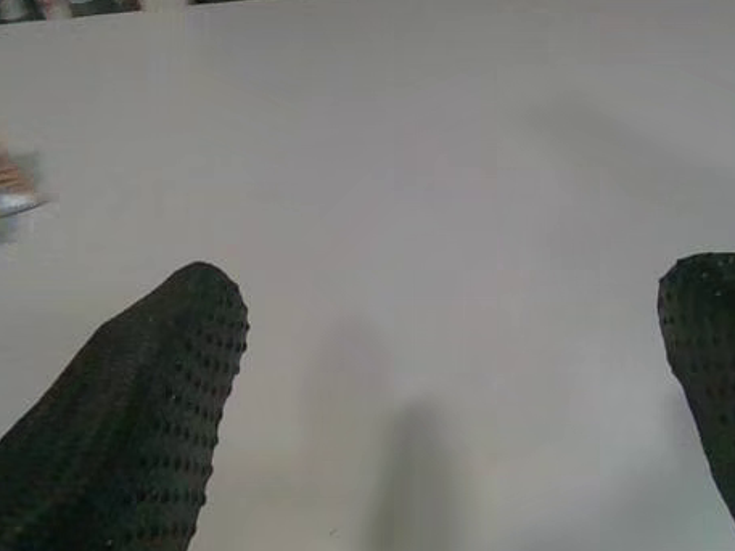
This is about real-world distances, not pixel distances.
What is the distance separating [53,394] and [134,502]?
14 millimetres

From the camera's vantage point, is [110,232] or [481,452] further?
[110,232]

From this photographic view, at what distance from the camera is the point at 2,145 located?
0.35 m

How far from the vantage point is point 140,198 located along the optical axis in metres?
0.30

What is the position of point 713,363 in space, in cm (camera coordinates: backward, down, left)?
(-8.5, 1.2, -4.6)

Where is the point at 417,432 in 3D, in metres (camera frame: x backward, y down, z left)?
(-0.189, 0.045, -0.014)

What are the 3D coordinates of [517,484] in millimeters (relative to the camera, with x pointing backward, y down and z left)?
(-173, 55, -40)

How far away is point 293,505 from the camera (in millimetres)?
174

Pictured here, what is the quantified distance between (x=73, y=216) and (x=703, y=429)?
0.903 feet

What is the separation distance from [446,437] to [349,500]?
0.03 metres

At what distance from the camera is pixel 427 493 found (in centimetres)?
17.4

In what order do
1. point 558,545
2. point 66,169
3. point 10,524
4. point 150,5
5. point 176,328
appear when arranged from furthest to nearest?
point 150,5 > point 66,169 > point 558,545 > point 176,328 > point 10,524

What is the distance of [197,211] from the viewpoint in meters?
0.29

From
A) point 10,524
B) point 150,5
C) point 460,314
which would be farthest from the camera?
point 150,5

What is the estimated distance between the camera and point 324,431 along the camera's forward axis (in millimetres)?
191

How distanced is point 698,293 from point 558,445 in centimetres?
10.2

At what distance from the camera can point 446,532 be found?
165 mm

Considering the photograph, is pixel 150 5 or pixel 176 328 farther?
pixel 150 5

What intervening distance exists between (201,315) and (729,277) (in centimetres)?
7.1

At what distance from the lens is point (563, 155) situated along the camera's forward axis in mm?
306

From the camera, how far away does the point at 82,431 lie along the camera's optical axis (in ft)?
0.21

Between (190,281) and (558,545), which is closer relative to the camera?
(190,281)

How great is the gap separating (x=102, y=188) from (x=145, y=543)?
271 millimetres
